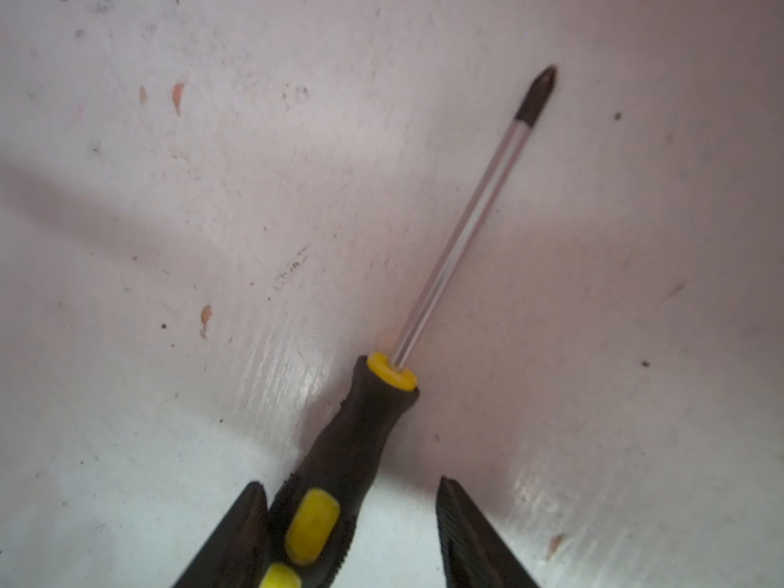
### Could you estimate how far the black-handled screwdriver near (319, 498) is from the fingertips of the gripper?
0.007 metres.

